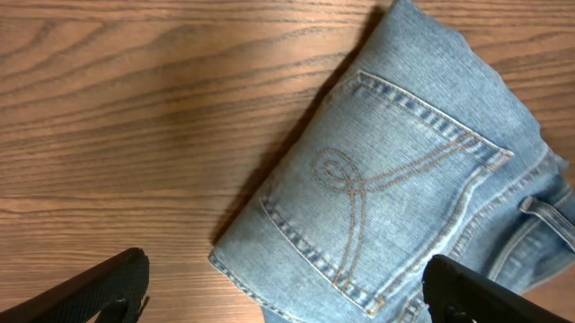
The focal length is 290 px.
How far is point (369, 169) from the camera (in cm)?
18.0
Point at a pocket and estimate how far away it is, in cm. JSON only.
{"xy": [370, 185], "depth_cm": 18.2}
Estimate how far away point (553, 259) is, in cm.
21.9
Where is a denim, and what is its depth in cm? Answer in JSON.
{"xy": [416, 176], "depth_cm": 18.0}
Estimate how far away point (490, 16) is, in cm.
20.1
